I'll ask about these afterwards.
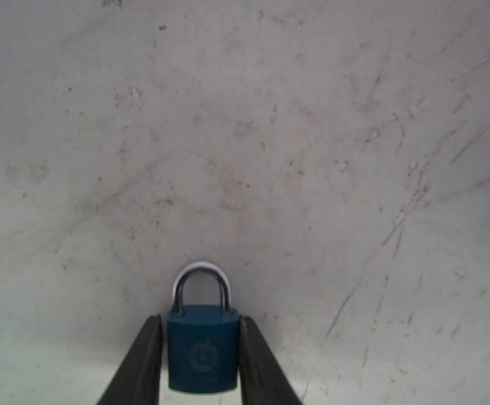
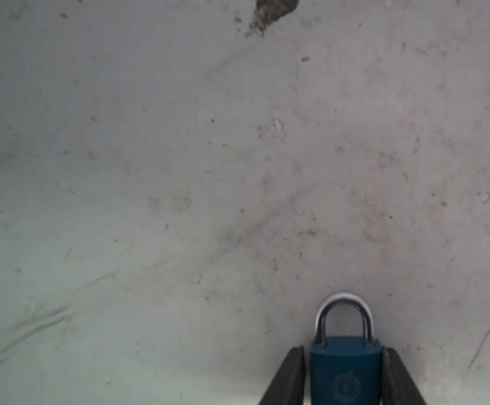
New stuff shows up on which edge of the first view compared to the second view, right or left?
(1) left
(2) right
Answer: (2) right
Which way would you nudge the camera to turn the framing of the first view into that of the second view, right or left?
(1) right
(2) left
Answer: (2) left
